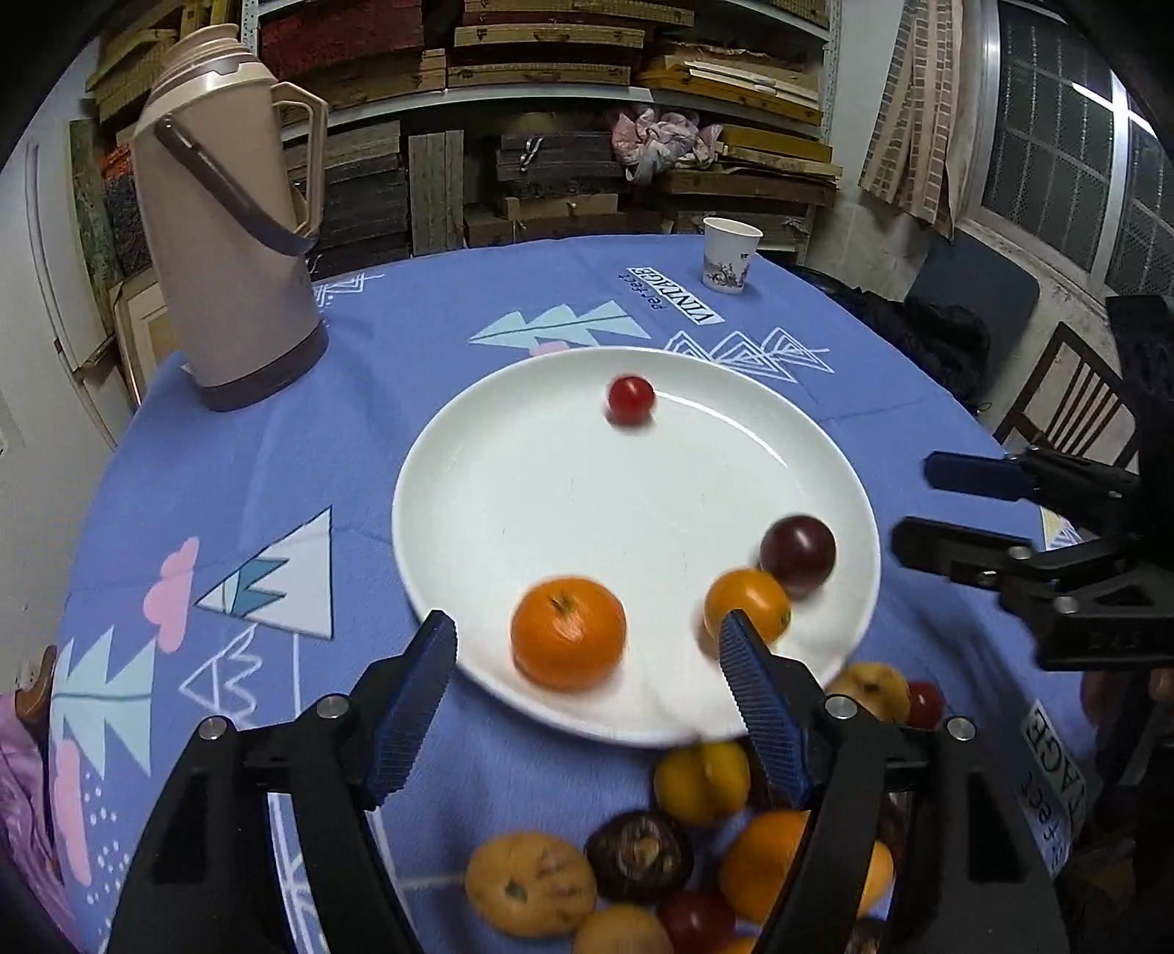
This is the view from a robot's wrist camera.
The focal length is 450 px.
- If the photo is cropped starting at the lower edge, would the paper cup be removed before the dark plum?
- no
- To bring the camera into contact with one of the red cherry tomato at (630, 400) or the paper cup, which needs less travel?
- the red cherry tomato
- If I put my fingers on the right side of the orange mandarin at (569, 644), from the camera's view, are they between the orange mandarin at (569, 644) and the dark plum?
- yes
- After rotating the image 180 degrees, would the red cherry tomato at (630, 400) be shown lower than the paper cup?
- no
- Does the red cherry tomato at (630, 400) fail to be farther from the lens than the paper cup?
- yes
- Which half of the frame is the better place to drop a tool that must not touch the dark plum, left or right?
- left
